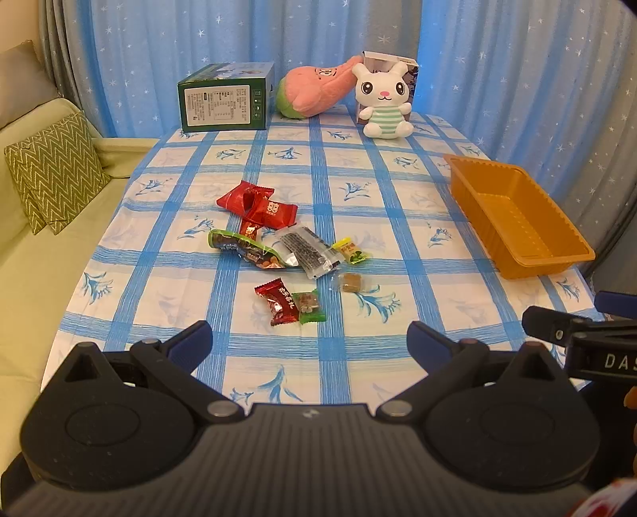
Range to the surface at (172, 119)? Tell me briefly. Maybe 105.1 centimetres.
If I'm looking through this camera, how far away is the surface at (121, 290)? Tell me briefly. Roughly 31.0 centimetres from the viewpoint.
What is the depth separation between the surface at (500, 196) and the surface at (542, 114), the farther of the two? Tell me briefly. By about 19.7 centimetres.
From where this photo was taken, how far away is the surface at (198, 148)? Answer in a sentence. It's about 55.6 centimetres away.
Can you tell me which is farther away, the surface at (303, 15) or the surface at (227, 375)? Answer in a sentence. The farther one is the surface at (303, 15).
